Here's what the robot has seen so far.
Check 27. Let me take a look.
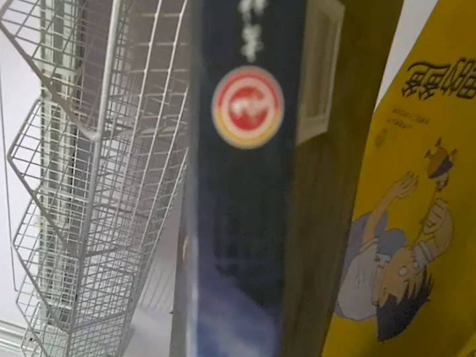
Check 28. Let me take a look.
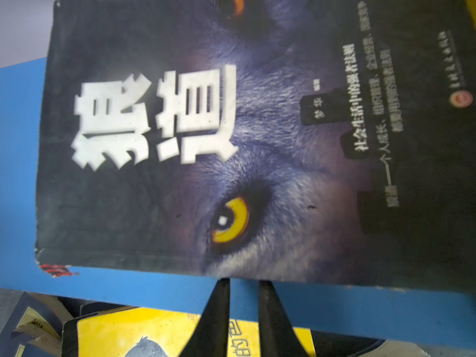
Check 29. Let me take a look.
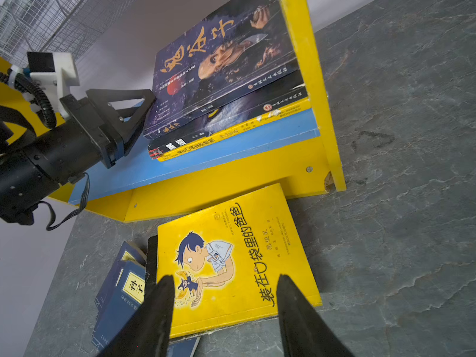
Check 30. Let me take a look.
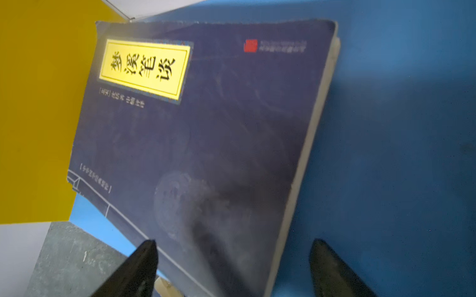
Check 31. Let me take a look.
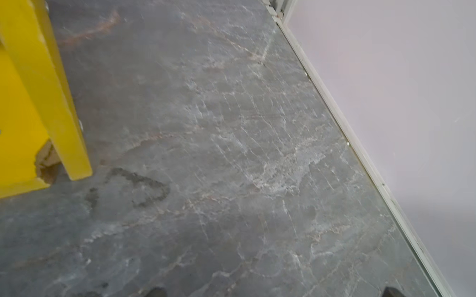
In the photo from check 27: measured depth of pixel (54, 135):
42.1 centimetres
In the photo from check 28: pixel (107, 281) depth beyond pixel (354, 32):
4.6 centimetres
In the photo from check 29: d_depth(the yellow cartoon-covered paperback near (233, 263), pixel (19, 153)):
9.6 centimetres
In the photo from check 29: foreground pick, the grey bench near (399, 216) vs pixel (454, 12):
The grey bench near (399, 216)
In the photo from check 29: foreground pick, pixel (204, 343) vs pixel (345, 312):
Pixel (345, 312)
